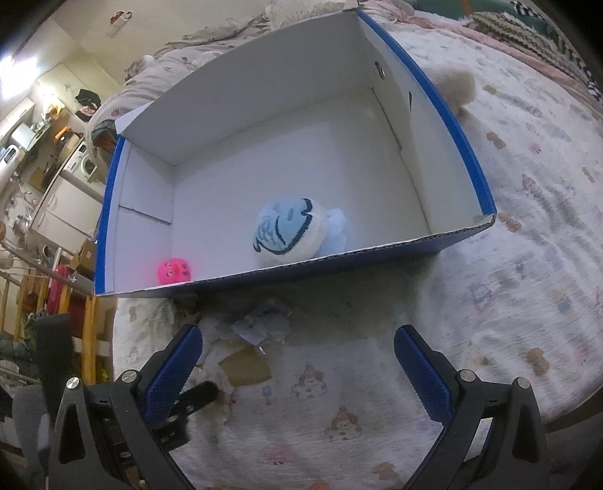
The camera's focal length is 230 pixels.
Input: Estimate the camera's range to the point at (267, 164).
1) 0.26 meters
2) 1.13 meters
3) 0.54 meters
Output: 1)
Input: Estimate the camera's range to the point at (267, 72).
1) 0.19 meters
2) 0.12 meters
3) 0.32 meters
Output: 1)
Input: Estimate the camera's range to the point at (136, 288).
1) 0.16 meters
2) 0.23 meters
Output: 2)
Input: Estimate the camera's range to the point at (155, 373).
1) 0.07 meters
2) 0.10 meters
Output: 1)
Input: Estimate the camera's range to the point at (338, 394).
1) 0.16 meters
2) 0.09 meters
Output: 1)
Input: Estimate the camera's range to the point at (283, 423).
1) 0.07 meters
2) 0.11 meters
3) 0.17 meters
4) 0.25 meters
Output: 3)
